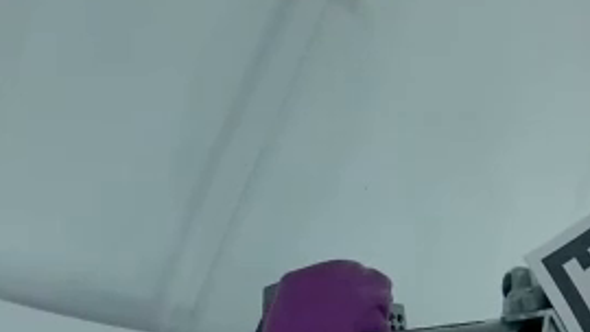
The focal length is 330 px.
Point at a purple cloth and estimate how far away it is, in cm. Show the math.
Pixel: (326, 304)
Edges: (266, 311), (387, 315)
Apparent size = sqrt((387 - 266)^2 + (315 - 311)^2) = 121 px
Real size ≈ 8.8 cm
Depth = focal length * real size / apparent size = 330 * 8.8 / 121 = 24.0 cm
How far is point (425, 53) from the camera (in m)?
0.39
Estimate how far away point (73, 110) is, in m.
0.24
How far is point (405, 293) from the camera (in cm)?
54.9
